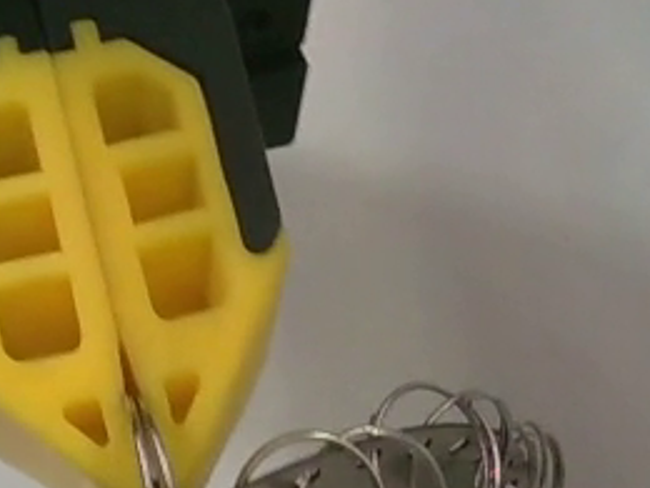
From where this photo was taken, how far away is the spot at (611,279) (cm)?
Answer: approximately 39.2 cm
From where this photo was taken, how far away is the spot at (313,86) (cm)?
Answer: approximately 43.9 cm
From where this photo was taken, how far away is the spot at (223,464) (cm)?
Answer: approximately 32.8 cm
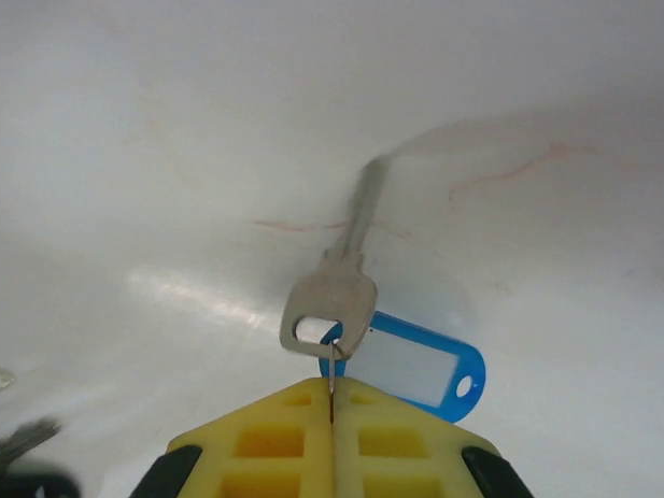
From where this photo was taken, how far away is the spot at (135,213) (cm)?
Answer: approximately 11.8 cm
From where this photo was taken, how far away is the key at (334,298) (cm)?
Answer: approximately 11.5 cm
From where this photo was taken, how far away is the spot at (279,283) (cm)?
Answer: approximately 12.3 cm
